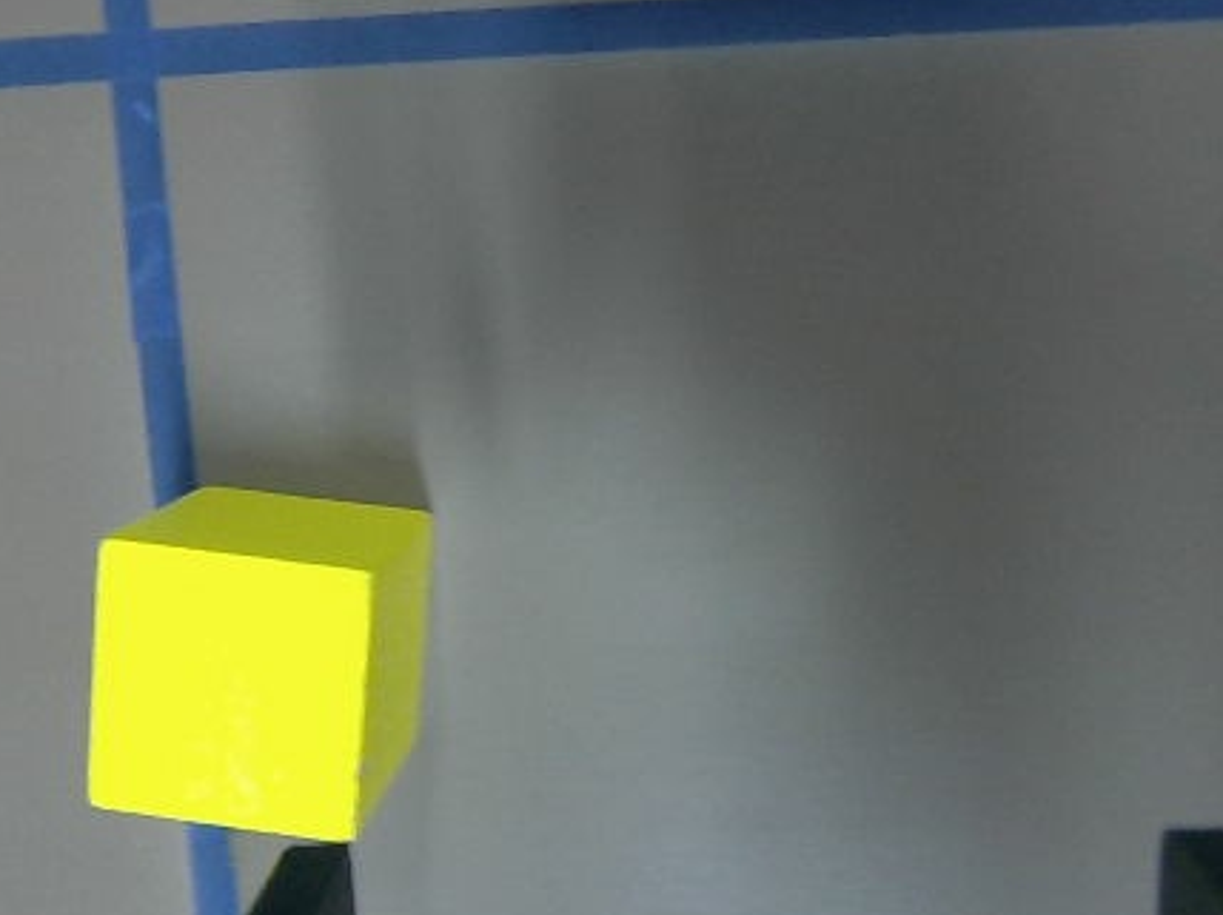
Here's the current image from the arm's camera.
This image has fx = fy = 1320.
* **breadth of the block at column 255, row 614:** 63 millimetres.
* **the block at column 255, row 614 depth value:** 236 millimetres.
